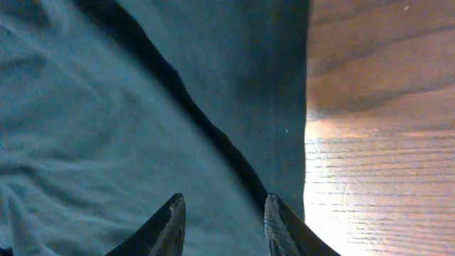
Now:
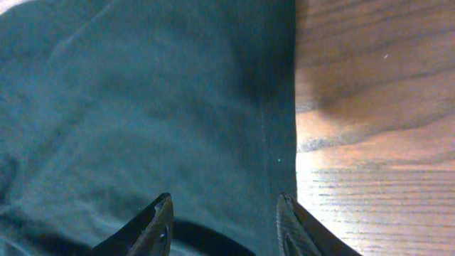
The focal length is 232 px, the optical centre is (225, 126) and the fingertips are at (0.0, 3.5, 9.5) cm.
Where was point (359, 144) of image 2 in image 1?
[372, 109]
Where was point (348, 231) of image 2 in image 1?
[356, 204]
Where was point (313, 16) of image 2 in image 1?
out of view
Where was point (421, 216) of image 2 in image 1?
[436, 186]
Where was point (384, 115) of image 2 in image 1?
[401, 77]
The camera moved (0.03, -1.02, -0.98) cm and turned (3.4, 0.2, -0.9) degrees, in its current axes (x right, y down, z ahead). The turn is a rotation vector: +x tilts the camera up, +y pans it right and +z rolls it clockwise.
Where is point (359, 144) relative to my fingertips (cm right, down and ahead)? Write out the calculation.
Match in image 1: (372, 109)
Lens distortion: small
Corrected for the turn = (372, 109) rotated by (-3.4, -0.2, 0.9) degrees = (371, 125)
Shift in y = 125 - 144 = -19 px
Pixels from centre = 125 - 126 = -1 px
Depth = (focal length * move down - pixels from centre * move ahead) / shift = (232 * (-1.02) - (-1) * (-0.98)) / (-19) = (-236.64 - 0.98) / (-19) = -237.62 / (-19) = 12.5 cm
Right of the camera = (x - centre x) * depth / focal length = (359 - 225) * 12.5 / 232 = 7.2 cm
Down from the camera = (y - centre y) * depth / focal length = (144 - 126) * 12.5 / 232 = 1.0 cm
Offset = (right, down, depth) - fingertips = (7.2, 1.0, 12.5) - (0.0, 3.5, 9.5) = (7.2, -2.5, 3.0) cm
Between the fingers? no
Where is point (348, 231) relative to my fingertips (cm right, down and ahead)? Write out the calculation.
Match in image 1: (356, 204)
Lens distortion: small
Corrected for the turn = (356, 204) rotated by (-3.4, -0.2, 0.9) degrees = (356, 222)
Shift in y = 222 - 231 = -9 px, too small to triangulate
Depth: about 14.2 cm
Right of the camera = (x - centre x) * depth / focal length = (348 - 225) * 14.2 / 232 = 7.5 cm
Down from the camera = (y - centre y) * depth / focal length = (231 - 126) * 14.2 / 232 = 6.4 cm
Offset = (right, down, depth) - fingertips = (7.5, 6.4, 14.2) - (0.0, 3.5, 9.5) = (7.5, 2.9, 4.7) cm
Between the fingers? no
